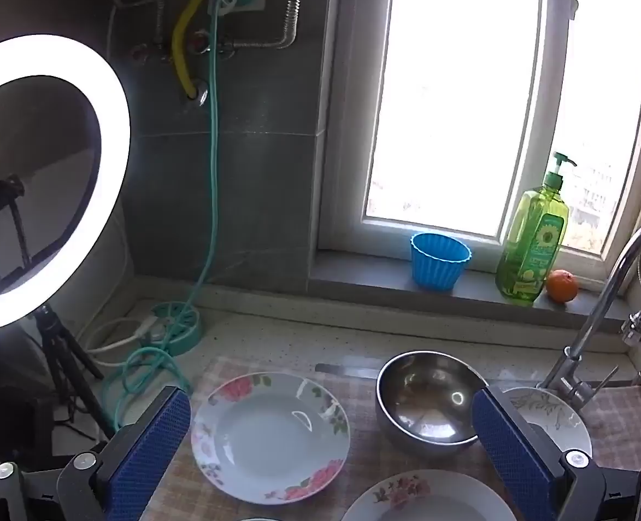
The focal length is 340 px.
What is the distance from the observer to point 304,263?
0.559 metres

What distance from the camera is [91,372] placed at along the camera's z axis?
0.402 metres

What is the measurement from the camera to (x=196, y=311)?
0.559 m

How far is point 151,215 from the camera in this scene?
0.550 metres

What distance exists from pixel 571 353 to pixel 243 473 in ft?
1.622

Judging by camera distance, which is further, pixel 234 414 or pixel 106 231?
pixel 106 231

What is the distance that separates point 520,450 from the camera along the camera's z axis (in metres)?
0.063

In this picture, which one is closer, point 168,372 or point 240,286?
point 168,372

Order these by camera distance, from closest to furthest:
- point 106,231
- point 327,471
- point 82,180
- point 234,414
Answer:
point 327,471 < point 234,414 < point 82,180 < point 106,231

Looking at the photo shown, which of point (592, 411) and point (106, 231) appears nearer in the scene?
point (592, 411)

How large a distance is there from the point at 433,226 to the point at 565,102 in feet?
1.337

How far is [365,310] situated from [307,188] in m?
0.229

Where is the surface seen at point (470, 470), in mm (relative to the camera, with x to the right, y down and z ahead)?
(180, 249, 315)

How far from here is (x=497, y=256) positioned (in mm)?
625

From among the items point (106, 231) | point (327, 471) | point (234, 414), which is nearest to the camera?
point (327, 471)

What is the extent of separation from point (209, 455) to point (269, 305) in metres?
0.317

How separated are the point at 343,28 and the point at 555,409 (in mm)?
688

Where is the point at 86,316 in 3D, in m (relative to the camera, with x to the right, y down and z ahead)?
(-0.400, 0.086, 0.466)

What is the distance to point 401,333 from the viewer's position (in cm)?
58.2

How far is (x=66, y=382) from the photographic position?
31.9 cm

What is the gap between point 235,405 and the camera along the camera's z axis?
0.375 metres

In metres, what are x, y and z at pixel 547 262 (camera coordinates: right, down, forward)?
(0.404, -0.006, 0.503)

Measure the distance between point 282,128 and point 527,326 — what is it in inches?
21.89
